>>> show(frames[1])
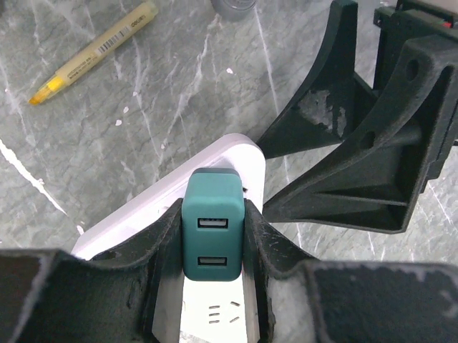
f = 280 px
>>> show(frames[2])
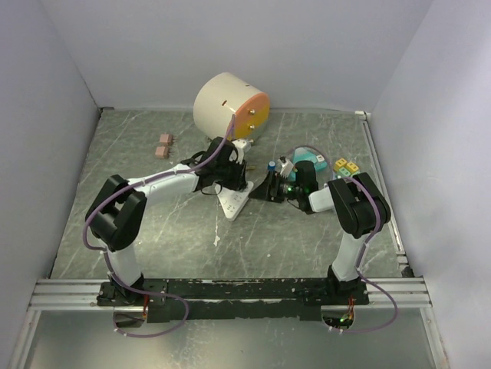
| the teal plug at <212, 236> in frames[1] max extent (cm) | 5.4 |
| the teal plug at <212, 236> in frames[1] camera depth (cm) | 11.4 |
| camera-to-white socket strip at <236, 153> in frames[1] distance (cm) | 15.3 |
